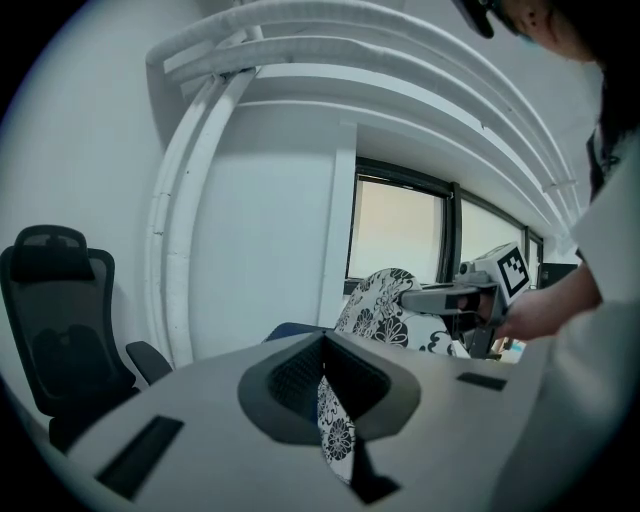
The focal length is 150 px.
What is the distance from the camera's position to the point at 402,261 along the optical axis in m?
1.02

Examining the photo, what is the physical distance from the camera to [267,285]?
65.4 centimetres

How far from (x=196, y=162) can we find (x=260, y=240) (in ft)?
1.37

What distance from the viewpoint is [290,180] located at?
0.65m

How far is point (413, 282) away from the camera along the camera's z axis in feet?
0.67

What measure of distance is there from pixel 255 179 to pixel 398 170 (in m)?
0.96

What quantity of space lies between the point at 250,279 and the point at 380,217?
0.91 m

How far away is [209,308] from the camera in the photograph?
649 mm

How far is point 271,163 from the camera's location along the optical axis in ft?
2.13

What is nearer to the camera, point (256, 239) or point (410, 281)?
point (410, 281)

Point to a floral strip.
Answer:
[333,425]

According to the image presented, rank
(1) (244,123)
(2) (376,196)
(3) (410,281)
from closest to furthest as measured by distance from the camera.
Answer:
(3) (410,281), (1) (244,123), (2) (376,196)

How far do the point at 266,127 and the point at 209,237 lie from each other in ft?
2.16

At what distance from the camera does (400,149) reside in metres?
0.77

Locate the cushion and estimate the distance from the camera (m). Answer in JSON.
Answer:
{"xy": [385, 300], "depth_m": 0.221}

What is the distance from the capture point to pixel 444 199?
981 mm

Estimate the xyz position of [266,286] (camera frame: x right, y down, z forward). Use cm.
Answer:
(-24.4, 13.8, 65.4)

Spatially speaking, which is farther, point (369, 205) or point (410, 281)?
point (369, 205)

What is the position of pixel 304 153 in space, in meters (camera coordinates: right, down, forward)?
(-0.078, -0.500, 0.650)
